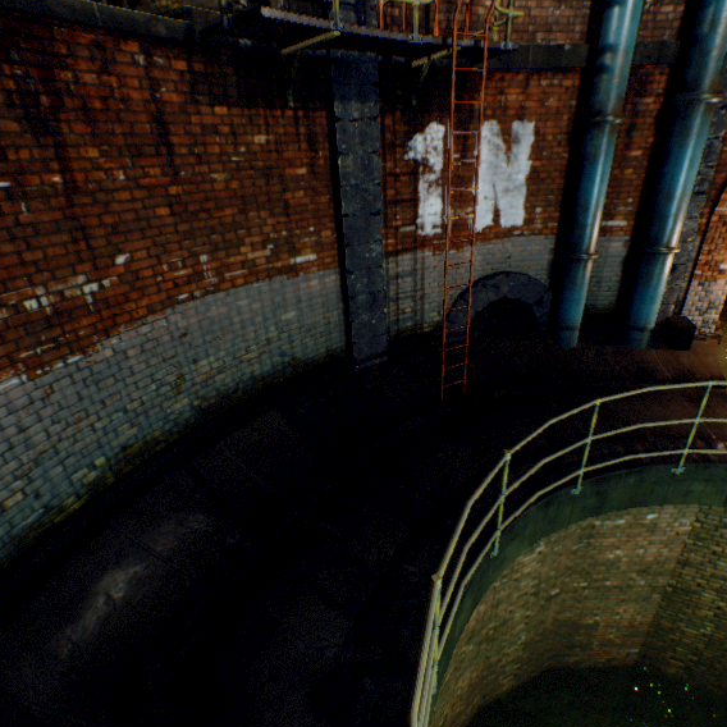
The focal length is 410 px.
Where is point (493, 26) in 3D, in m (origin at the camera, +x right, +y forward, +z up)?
(1.65, 5.03, 4.29)

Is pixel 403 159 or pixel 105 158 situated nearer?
pixel 105 158

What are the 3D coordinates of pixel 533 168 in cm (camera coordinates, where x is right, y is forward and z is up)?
(279, 653, 321)

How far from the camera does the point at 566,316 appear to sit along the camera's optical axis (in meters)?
7.21

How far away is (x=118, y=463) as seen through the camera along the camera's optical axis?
173 inches

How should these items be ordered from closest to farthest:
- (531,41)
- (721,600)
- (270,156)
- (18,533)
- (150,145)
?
(18,533), (150,145), (270,156), (531,41), (721,600)

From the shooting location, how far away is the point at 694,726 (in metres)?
7.65

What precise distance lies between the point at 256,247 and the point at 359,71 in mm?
2516

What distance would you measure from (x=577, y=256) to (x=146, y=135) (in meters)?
6.28

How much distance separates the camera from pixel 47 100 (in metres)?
3.27

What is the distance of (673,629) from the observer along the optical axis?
6850mm

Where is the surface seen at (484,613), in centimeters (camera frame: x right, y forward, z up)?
(171, 577, -350)

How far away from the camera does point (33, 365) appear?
354 centimetres

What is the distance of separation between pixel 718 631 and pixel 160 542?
850 cm

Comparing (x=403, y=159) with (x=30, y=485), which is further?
(x=403, y=159)

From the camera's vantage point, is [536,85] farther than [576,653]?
No

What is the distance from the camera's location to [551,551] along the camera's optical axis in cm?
586

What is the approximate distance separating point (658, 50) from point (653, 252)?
114 inches

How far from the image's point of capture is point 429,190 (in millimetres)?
6279

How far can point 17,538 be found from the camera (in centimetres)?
362

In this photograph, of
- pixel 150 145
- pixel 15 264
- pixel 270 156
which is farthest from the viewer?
pixel 270 156

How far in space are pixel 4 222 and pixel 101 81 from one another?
1.47 metres

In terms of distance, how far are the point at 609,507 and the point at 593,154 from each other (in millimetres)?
5116
